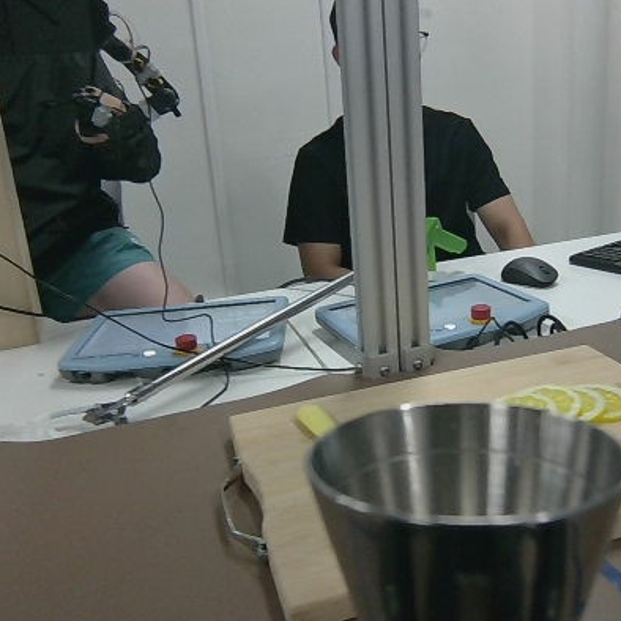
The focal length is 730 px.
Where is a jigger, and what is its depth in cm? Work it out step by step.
Location: (468, 588)
Opposite edges: (333, 542), (607, 542)
Apparent size = 607 - 333 = 274 px
Actual size ≈ 6.9 cm
Depth = focal length * actual size / apparent size = 730 * 6.9 / 274 = 18.4 cm
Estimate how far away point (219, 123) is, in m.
2.412
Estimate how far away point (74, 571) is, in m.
0.431
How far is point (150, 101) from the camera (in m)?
1.123
